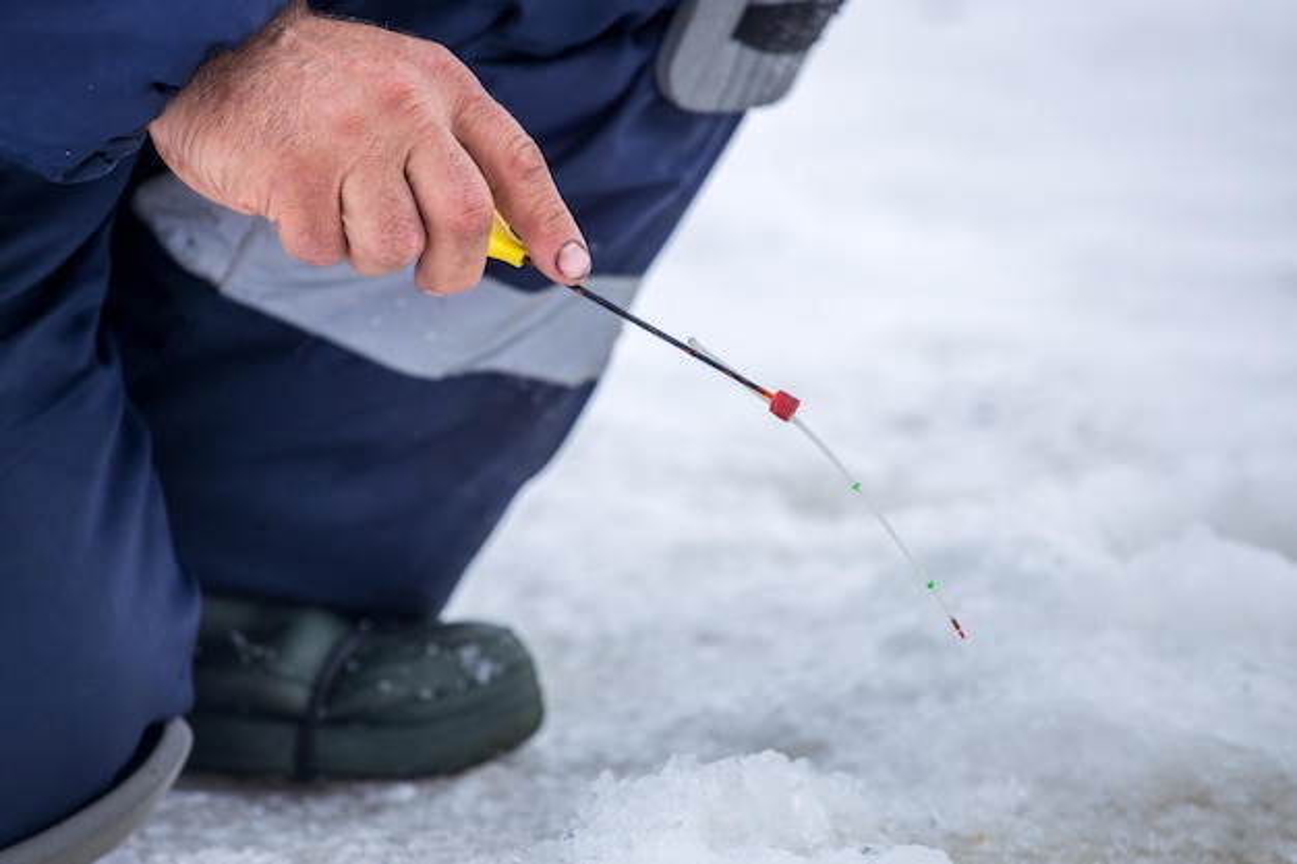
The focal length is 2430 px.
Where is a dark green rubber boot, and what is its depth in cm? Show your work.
Position in the image: (355, 693)
Endpoints: (197, 688), (537, 701)
Size in the image = √((537 - 197)² + (701 - 688)²) = 340 px
Physical size ≈ 16.0 cm
Distance = focal length · physical size / size in the image = 2430 · 16.0 / 340 = 114.4 cm
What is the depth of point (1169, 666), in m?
1.124
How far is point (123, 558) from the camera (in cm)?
99.6
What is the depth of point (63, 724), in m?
0.971
